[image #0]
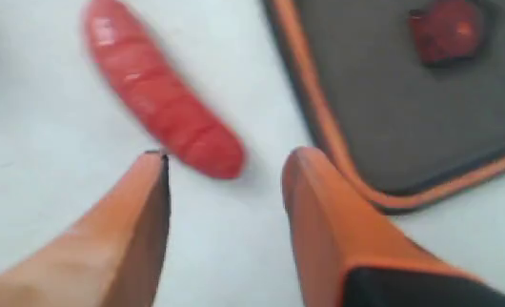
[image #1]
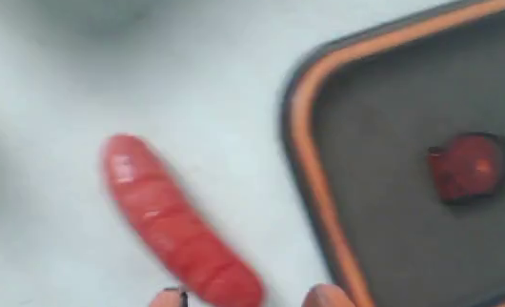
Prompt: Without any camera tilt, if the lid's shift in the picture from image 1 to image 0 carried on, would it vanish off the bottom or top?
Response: top

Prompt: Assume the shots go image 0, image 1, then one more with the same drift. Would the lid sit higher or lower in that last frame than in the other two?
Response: lower

